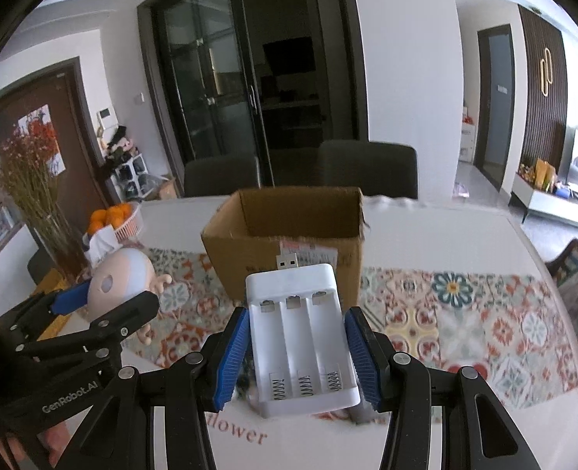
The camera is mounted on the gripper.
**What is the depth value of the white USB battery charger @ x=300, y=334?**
About 0.11 meters

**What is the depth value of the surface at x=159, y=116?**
About 1.56 meters

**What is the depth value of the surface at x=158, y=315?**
About 0.42 meters

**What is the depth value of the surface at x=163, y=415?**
About 0.25 meters

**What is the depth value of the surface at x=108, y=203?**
About 1.86 meters

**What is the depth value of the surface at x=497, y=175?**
About 2.29 meters

